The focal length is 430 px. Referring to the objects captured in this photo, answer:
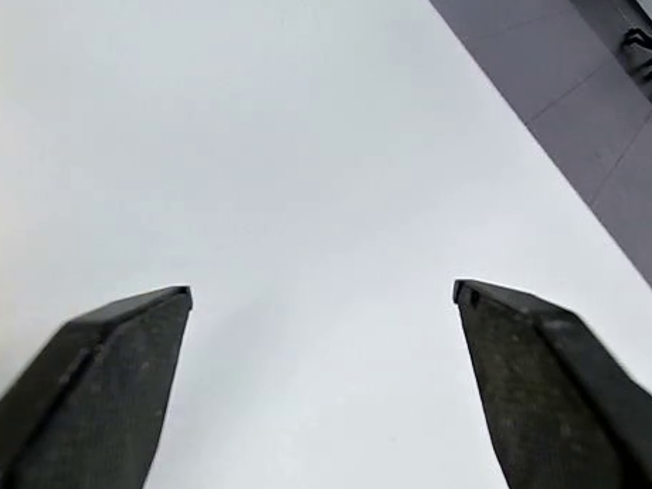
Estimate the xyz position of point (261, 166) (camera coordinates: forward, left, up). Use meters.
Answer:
(0.214, 0.032, 0.039)

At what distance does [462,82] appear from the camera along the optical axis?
339 mm

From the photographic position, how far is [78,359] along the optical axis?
0.203 feet

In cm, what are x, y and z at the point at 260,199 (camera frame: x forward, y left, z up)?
(20.6, 3.1, 2.2)

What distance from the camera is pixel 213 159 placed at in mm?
202

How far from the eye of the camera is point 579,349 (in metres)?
0.062

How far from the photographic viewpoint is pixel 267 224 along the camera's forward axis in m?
0.202

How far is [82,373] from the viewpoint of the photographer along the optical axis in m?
0.061

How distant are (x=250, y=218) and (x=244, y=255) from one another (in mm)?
19

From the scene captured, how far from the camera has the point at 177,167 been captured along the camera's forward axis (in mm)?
192

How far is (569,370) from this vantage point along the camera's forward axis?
0.059 m

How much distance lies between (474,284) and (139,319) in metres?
0.068

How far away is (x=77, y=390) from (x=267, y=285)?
0.428 feet

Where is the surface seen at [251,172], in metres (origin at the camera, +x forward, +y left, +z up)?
(0.210, 0.036, 0.035)

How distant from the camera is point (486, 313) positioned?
0.085 meters
